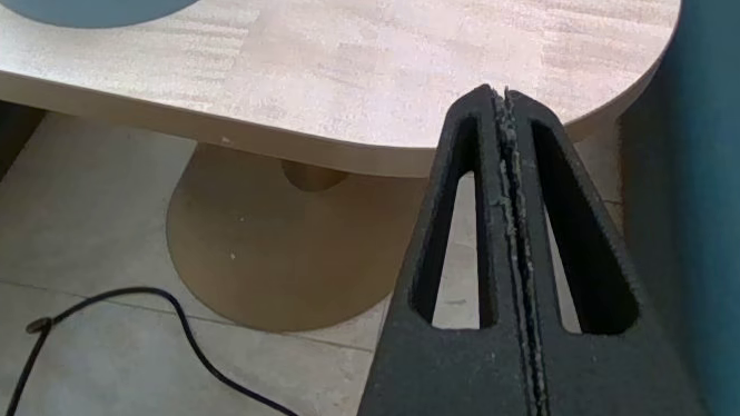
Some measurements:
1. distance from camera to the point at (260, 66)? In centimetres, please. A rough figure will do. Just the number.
31
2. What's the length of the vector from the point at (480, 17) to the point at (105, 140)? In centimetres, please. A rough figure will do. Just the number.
97
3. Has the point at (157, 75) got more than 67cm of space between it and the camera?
No.
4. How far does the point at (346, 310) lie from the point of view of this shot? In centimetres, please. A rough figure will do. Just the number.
101
